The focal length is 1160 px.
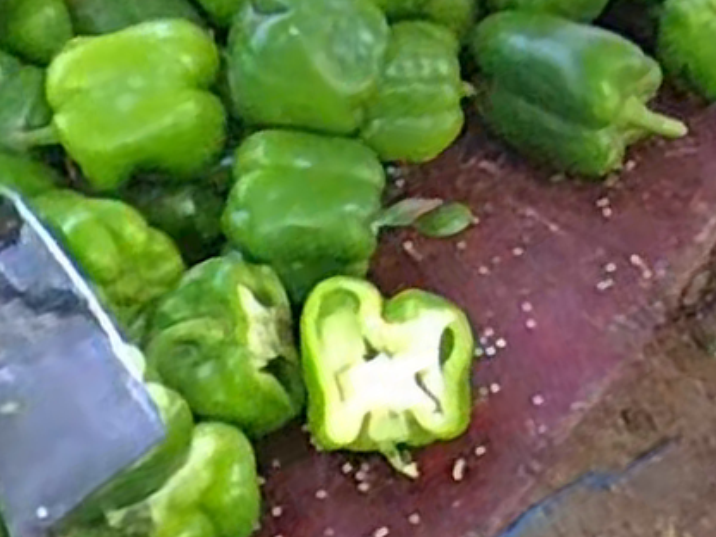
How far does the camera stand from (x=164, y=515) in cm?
55.2

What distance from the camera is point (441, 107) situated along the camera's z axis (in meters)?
0.740

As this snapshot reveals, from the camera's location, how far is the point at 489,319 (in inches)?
26.63

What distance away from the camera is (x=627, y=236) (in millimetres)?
704

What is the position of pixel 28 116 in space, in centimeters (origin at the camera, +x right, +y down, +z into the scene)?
(-19.2, -8.9, 71.2)

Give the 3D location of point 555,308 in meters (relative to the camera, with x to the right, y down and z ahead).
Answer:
(0.115, 0.024, 0.675)

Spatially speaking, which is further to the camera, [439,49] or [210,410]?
[439,49]

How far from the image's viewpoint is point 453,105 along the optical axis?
738 millimetres

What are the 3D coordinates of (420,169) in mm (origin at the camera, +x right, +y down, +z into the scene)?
(42, -65, 775)

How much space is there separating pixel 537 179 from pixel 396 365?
0.675ft

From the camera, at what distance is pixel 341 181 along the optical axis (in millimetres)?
662

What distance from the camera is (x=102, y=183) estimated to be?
664mm

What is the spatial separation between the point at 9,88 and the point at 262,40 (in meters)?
0.167

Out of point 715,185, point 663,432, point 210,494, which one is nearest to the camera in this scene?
point 210,494

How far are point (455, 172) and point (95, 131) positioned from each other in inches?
9.27

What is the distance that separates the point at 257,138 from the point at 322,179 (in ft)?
0.155

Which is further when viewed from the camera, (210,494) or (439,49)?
(439,49)

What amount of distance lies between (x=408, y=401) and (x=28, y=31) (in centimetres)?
34.9

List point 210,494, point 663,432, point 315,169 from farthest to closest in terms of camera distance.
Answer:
point 663,432
point 315,169
point 210,494

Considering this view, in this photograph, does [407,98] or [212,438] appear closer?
[212,438]

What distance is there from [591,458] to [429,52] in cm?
39.1

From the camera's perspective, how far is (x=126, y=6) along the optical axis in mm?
752

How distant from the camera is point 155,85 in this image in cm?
65.2
